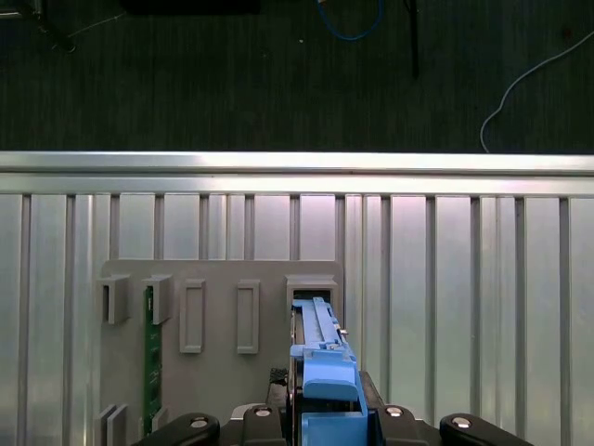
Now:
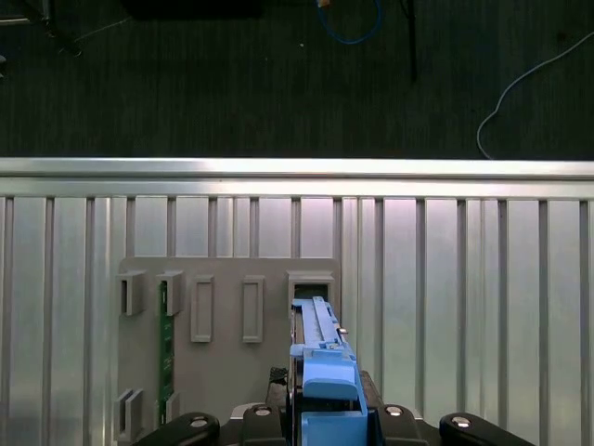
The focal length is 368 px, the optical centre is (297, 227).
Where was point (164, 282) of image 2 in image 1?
[150, 287]
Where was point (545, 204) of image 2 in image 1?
[565, 202]
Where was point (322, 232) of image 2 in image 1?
[323, 233]
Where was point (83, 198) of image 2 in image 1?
[62, 195]
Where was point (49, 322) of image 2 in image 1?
[25, 331]
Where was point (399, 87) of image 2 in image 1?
[401, 84]
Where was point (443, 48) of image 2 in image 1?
[445, 45]
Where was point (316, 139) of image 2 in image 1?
[315, 138]
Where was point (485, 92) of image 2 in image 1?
[489, 89]
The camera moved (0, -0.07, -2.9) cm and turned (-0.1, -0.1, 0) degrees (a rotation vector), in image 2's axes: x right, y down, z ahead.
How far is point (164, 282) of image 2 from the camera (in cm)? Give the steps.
In image 1: (150, 287)
Lens distortion: small
Corrected for the turn = (150, 287) rotated by (0.1, 0.1, 0) degrees = (151, 286)
Shift in x = 151 − 164 = -13 px
Pixels from centre = 151 − 297 = -146 px
Depth = (focal length × move right − pixels from centre × move ahead) ÷ shift = (368 × 0 − (-146) × (-2.9)) ÷ (-13) = (0 − 423.4) ÷ (-13) = -423.4 ÷ (-13) = 32.6 cm
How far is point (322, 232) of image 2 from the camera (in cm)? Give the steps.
In image 1: (323, 233)
Lens distortion: small
Corrected for the turn = (323, 233) rotated by (0.1, 0.1, 0) degrees = (324, 232)
Shift in x = 324 − 322 = 2 px, too small to triangulate
Depth by eye ≈ 35.0 cm
